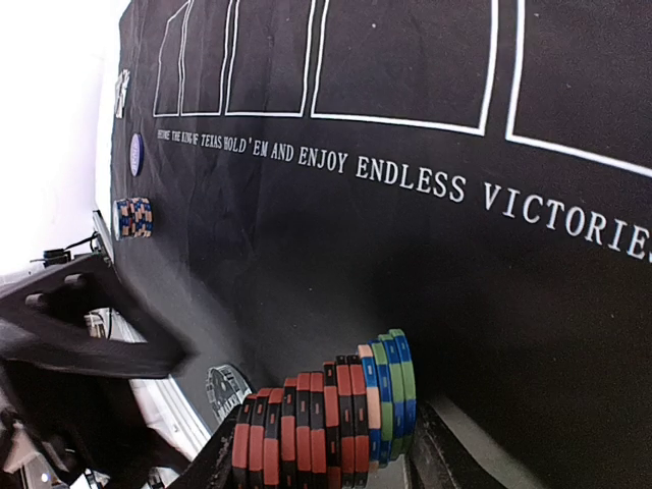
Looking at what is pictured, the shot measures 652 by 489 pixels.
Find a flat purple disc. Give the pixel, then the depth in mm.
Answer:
[136,155], 330 mm

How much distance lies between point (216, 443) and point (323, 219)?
3.48 inches

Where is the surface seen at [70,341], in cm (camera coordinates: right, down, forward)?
(-8.5, 3.3, 9.0)

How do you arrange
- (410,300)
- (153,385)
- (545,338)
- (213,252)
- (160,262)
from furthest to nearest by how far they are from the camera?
(153,385) > (160,262) > (213,252) > (410,300) > (545,338)

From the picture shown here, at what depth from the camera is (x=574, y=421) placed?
71 millimetres

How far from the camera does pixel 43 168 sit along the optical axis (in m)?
0.591

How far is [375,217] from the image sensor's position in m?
0.115

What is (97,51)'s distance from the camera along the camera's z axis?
1.882 feet

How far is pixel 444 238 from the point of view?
0.098m

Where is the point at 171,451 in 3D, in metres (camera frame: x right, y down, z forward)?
(-0.087, 0.116, 0.155)

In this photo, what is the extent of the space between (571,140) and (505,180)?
0.021 meters

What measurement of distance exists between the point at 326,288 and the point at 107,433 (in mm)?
149

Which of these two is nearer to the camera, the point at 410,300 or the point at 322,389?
the point at 322,389

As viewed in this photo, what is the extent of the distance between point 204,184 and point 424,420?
185mm

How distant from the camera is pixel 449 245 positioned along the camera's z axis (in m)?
0.097

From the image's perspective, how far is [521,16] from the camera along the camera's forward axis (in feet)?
0.228

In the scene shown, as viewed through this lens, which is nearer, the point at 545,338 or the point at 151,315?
the point at 545,338

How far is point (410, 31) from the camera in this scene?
95mm
